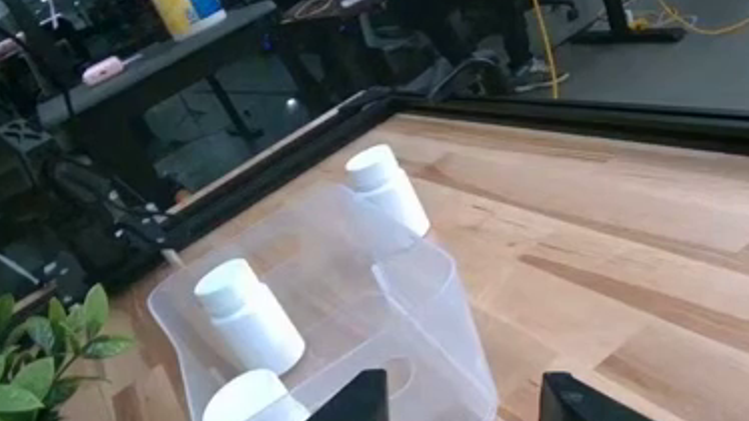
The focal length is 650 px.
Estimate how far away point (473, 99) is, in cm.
67.7
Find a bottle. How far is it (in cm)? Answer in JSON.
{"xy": [251, 321], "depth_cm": 38.5}
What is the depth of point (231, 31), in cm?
120.3
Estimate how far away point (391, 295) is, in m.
0.433
